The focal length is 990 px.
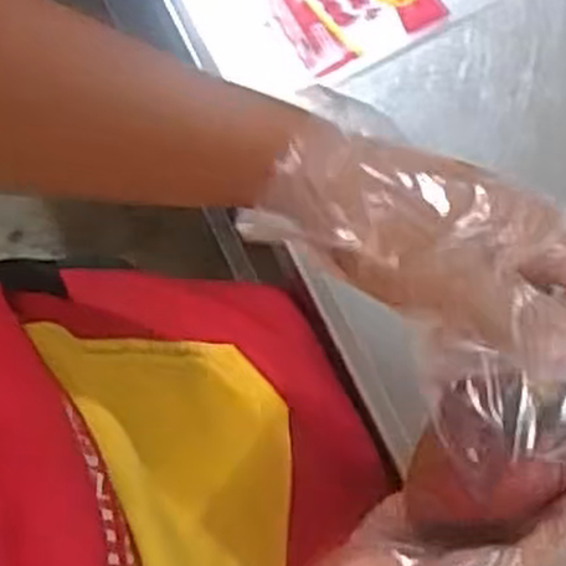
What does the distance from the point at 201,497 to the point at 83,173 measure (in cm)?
20.5

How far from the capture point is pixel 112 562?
44.2 centimetres

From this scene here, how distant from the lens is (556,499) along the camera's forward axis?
0.474 metres

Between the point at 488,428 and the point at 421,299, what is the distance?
71mm

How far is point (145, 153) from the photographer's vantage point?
451 millimetres

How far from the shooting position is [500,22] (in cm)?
73.1

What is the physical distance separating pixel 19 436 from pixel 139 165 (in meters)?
0.134

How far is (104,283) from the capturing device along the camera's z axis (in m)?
0.635

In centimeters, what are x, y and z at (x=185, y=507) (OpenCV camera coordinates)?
(-5.4, 12.3, 55.3)

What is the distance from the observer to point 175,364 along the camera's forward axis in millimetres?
587

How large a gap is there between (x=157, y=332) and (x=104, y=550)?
0.196 metres

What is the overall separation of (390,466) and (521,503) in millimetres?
173

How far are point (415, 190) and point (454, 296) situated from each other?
49 millimetres

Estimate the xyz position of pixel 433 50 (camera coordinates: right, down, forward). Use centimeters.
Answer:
(11.0, -17.0, 71.8)

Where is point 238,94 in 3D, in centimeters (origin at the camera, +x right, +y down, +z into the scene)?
(-2.1, -8.9, 46.3)

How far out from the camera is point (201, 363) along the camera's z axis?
59.6 centimetres

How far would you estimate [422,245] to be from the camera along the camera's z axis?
0.430 meters

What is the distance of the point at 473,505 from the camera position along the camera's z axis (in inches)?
19.14
